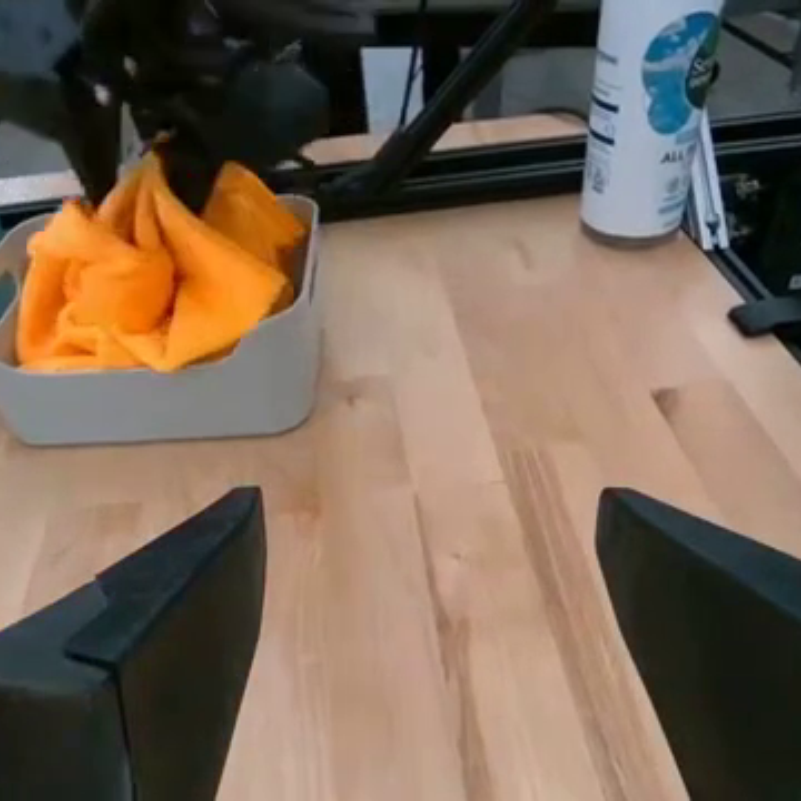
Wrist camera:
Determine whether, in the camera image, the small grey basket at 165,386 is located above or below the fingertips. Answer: above
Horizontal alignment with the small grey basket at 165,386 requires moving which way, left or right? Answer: left
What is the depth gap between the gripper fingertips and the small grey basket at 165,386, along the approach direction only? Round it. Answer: ~25 centimeters
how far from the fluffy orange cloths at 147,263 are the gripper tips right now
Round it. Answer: ~30 centimeters
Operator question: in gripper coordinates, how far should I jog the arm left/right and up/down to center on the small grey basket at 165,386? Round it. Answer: left 12 centimeters, then down 6 centimeters
